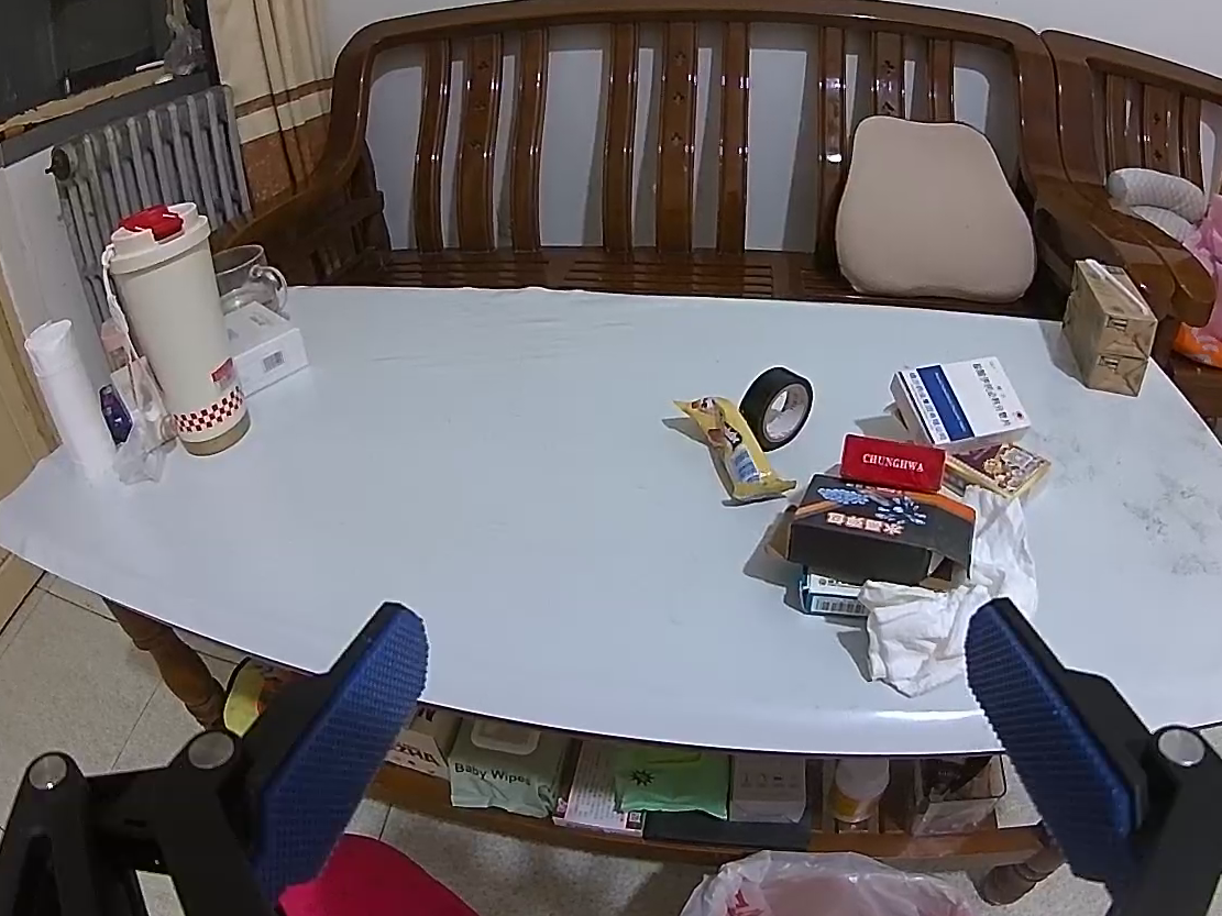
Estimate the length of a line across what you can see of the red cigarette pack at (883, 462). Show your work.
True span ≈ 5.4 cm
Opposite edges: (843, 456), (943, 472)
Span in the image = √((943 − 843)² + (472 − 456)²) = 101 px
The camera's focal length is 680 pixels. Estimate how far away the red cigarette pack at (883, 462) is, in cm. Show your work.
Depth = focal length × true span / span in the image = 680 × 5.4 / 101 = 36.4 cm
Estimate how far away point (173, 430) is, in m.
0.433
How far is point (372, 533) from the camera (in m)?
0.384
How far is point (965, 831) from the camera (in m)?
0.515
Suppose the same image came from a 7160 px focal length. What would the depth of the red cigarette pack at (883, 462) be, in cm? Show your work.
Depth = focal length × true span / span in the image = 7160 × 5.4 / 101 = 382.8 cm
